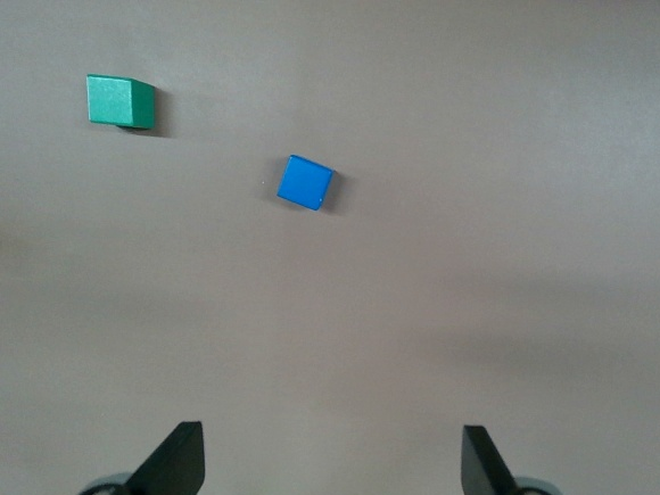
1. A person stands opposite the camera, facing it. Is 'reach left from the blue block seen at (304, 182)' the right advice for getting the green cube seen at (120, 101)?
No
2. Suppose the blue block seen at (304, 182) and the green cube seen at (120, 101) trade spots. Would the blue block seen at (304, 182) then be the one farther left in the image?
Yes
